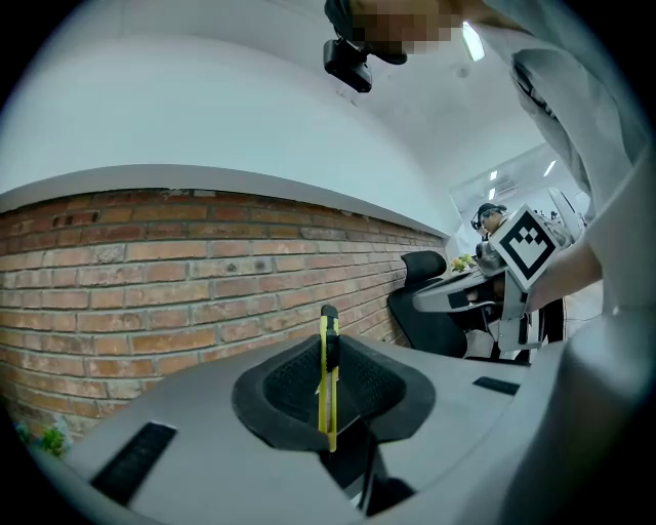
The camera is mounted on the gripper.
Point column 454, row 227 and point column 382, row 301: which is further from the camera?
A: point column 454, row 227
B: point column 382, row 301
A

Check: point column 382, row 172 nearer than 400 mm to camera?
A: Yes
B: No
B

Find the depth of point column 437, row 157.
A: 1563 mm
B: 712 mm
A

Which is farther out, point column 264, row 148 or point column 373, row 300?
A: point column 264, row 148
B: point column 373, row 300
B

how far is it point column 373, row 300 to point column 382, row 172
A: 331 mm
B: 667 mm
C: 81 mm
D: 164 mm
B

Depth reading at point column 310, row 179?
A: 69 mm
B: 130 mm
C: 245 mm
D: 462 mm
D

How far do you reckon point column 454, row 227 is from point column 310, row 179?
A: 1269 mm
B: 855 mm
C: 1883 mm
C

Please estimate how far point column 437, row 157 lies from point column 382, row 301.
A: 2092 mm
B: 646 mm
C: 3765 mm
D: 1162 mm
A

